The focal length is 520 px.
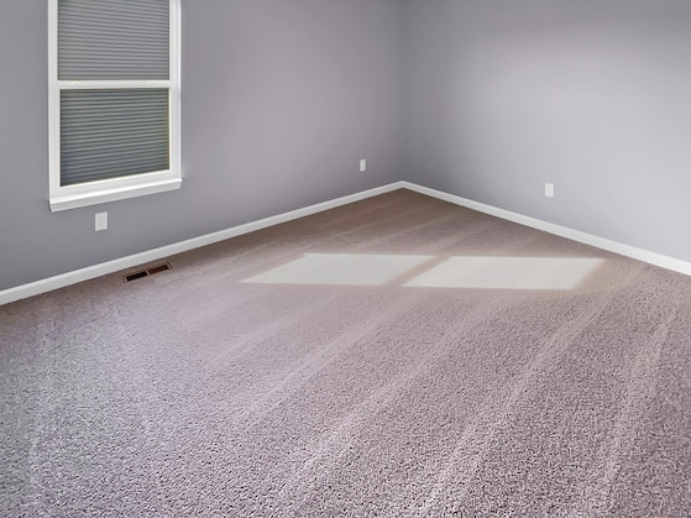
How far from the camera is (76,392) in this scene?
2.29 meters

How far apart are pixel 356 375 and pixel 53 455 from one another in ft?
4.19

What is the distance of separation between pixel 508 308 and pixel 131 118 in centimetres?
292

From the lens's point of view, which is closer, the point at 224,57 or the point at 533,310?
the point at 533,310

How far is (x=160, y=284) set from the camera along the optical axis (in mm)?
3481

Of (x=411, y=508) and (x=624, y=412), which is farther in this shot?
(x=624, y=412)

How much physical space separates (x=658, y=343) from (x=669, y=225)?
4.68 feet

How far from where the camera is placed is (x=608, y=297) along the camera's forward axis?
335 centimetres

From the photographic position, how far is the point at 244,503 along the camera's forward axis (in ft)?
5.56

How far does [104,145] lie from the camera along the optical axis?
359 centimetres

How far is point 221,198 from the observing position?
14.2 feet

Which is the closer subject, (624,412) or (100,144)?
(624,412)

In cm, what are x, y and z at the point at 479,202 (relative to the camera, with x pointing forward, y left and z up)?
(534, -137, 58)

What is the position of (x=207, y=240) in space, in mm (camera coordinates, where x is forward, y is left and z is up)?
(4267, 1144, 153)

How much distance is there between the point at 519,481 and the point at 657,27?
11.1 ft

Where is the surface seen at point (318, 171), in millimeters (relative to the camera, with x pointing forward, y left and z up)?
(5170, 273, 876)

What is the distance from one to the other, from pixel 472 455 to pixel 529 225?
3.34m

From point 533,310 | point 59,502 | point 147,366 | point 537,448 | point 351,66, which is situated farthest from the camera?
point 351,66

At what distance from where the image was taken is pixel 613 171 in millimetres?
4100

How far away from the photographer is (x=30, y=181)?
316 centimetres

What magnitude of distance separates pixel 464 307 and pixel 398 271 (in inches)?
28.3

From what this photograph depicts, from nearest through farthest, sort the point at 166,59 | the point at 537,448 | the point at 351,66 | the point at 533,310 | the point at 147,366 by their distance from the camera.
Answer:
the point at 537,448, the point at 147,366, the point at 533,310, the point at 166,59, the point at 351,66

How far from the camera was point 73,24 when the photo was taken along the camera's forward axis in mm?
3278
